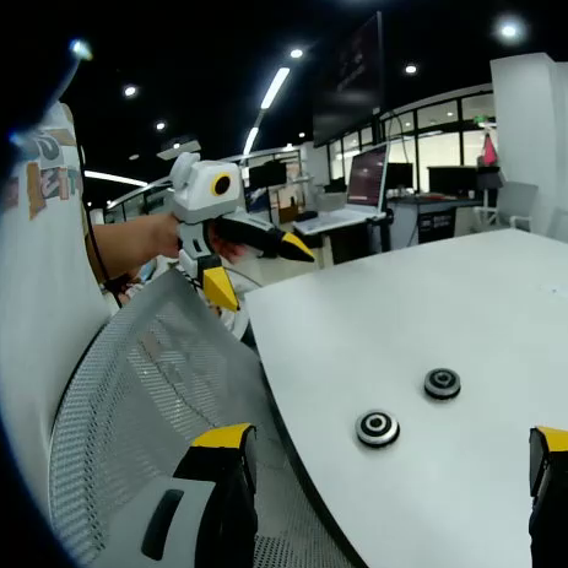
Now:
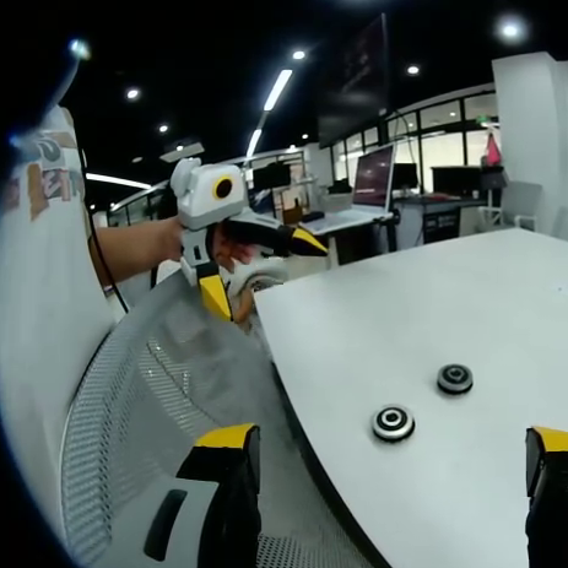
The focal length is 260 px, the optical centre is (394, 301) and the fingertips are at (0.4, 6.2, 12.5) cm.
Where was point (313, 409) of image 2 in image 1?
[300, 410]
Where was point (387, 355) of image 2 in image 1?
[375, 357]
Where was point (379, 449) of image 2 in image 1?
[364, 454]
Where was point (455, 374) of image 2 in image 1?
[442, 379]
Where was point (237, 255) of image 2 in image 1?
[226, 254]
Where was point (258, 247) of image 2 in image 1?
[247, 247]
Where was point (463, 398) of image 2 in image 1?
[450, 403]
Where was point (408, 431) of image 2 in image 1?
[392, 436]
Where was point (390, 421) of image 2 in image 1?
[374, 426]
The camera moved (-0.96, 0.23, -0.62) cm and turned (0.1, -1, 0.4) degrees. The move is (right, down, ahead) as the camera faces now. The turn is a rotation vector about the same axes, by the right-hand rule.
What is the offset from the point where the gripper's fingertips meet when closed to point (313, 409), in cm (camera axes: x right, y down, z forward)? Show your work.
Same point in image 1: (300, 410)
Lens distortion: too large to triangulate
Estimated depth ≈ 27.4 cm
Right of the camera ≈ -9.4 cm
Down from the camera ≈ 12.6 cm
Offset = (right, down, depth) - fingertips = (-9.4, 12.6, 27.4) - (0.4, 6.2, 12.5) = (-9.8, 6.4, 14.9) cm
Would closing now pinch that exact spot? no
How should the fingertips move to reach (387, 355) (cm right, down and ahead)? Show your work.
Same point in image 1: (375, 357)
Lens distortion: small
Without the rotation = (375, 357) rotated by (-0.1, 1, -0.4) degrees = (380, 358)
Parallax in x = 380 - 387 = -7 px, too small to triangulate
Estimated depth ≈ 36.1 cm
Right of the camera = (x - centre x) * depth / focal length = (387 - 394) * 36.1 / 260 = -1.0 cm
Down from the camera = (y - centre y) * depth / focal length = (355 - 301) * 36.1 / 260 = 7.5 cm
Offset = (right, down, depth) - fingertips = (-1.0, 7.5, 36.1) - (0.4, 6.2, 12.5) = (-1.4, 1.3, 23.6) cm
Would closing now pinch that exact spot? no
